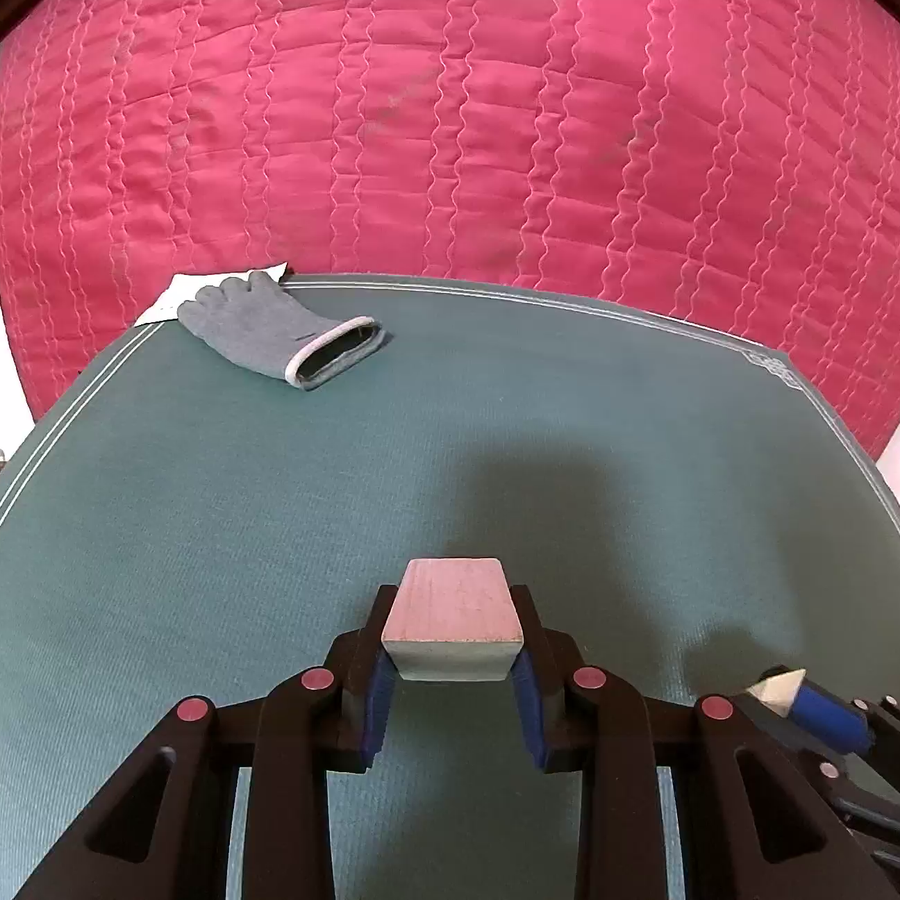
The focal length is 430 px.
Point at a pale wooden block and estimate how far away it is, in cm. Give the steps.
Pixel: (453, 626)
Edge pixels: (387, 619), (518, 619)
Span in pixels = 518 − 387 = 131 px
Actual span ≈ 3.2 cm
Distance from the camera = focal length × actual span / span in pixels = 430 × 3.2 / 131 = 10.5 cm
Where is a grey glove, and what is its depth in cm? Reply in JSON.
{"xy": [252, 321], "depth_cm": 28.2}
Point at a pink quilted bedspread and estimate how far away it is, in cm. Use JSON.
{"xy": [726, 202], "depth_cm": 34.0}
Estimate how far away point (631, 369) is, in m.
0.325
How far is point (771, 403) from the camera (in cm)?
33.3
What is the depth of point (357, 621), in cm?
15.9
